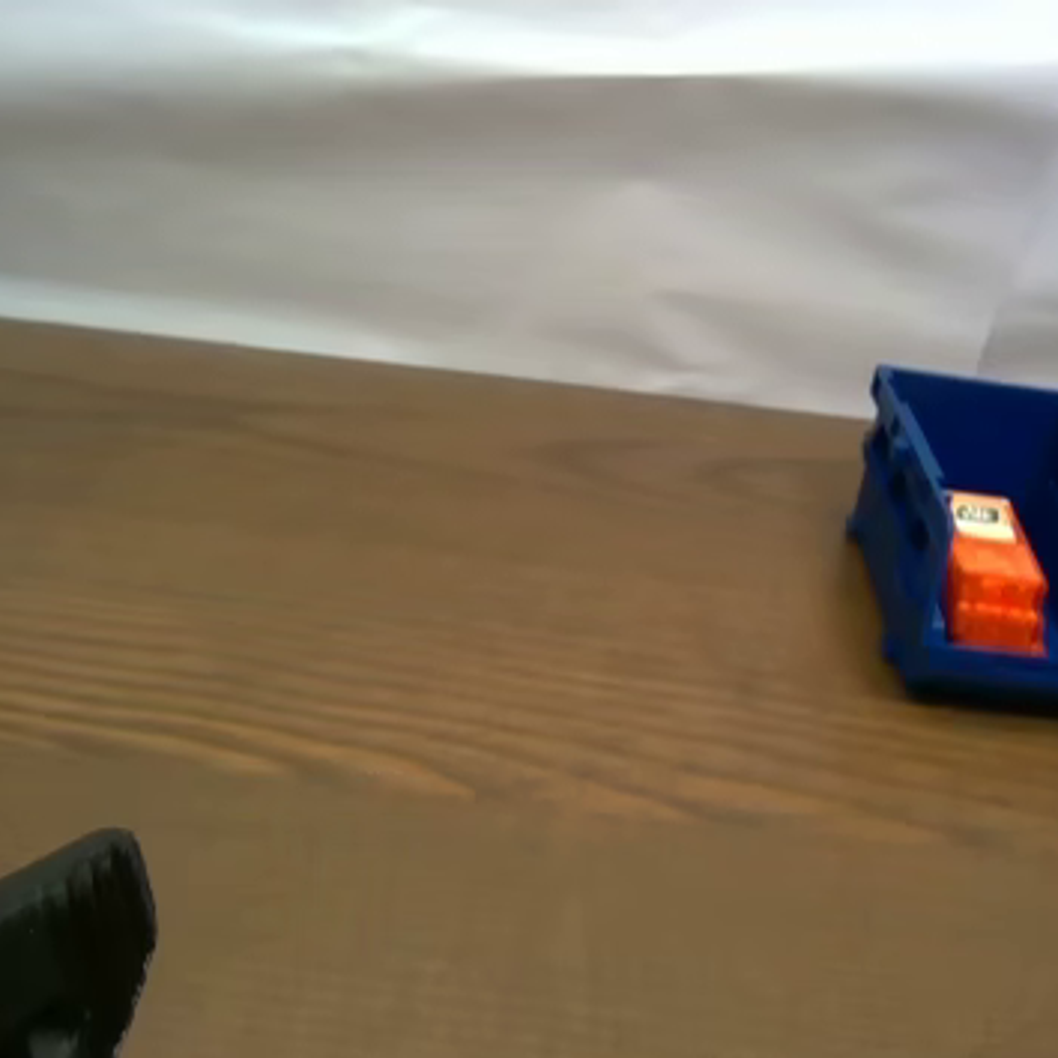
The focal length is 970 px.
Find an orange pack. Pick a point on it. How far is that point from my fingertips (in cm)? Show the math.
Where the fingertips would meet: pixel (600, 899), depth ≈ 9.6 cm
Orange pack: pixel (993, 578), depth ≈ 39.4 cm
Ahead = object depth - fingertip depth = 39.4 - 9.6 = 29.8 cm
Right of the fingertips ≈ 16.1 cm
Down from the fingertips ≈ -2.0 cm
Distance = √(ahead² + right² + down²) = √(29.8² + 16.1² + (-2.0)²) = 33.9 cm
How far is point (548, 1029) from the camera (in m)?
0.257
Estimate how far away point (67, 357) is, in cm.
57.8
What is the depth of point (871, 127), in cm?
53.0
